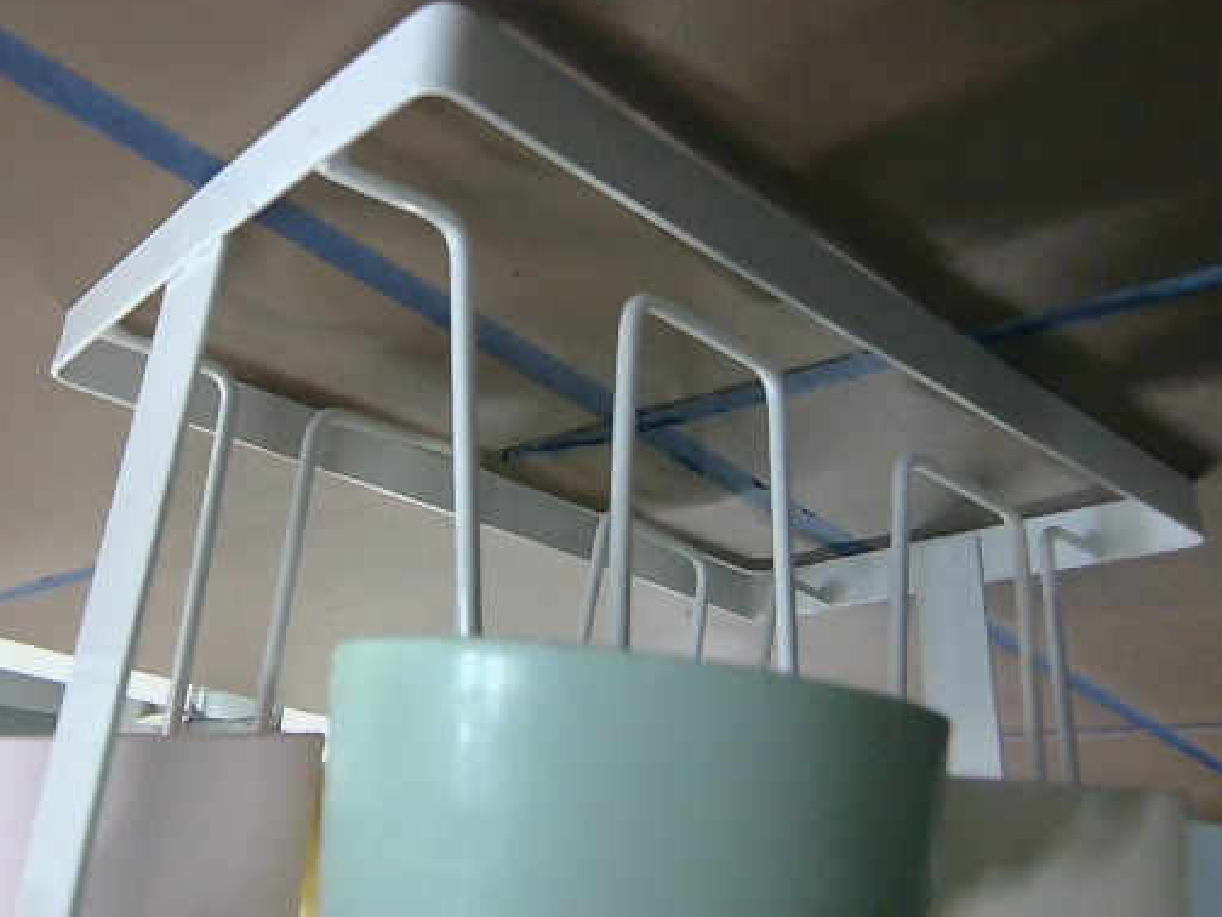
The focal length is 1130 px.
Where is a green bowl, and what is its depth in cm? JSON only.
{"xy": [510, 777], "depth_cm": 10.9}
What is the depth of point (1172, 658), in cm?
40.5
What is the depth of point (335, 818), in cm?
12.6
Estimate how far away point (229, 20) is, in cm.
15.5
